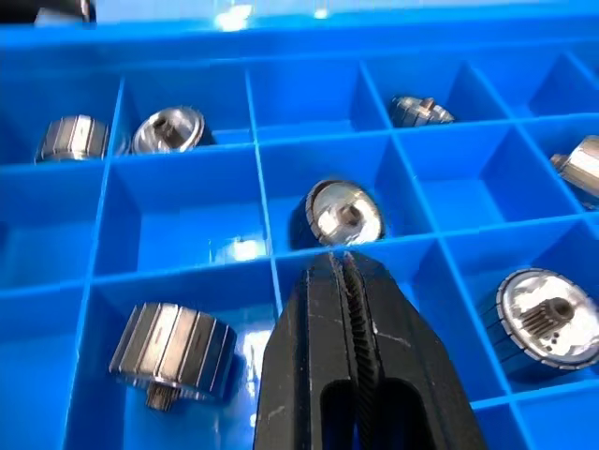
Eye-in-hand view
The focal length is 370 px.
Q1. i need the depth for the dark-rimmed roller near <346, 215>
Measure in centimetres. Return JSON.
A1. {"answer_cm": 13}

Q2. Is the camera closer to the spot at pixel <592, 241> than to the spot at pixel <32, 73>? Return JSON.
A2. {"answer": true}

Q3. How far is the dark-rimmed roller near <346, 215> from the spot at pixel <394, 118> (centimetres)? Return JSON.
A3. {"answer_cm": 7}

Q4. Along the viewing direction, how far away is the spot at pixel <91, 308> (centimetres)? Return JSON.
A4. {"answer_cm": 11}

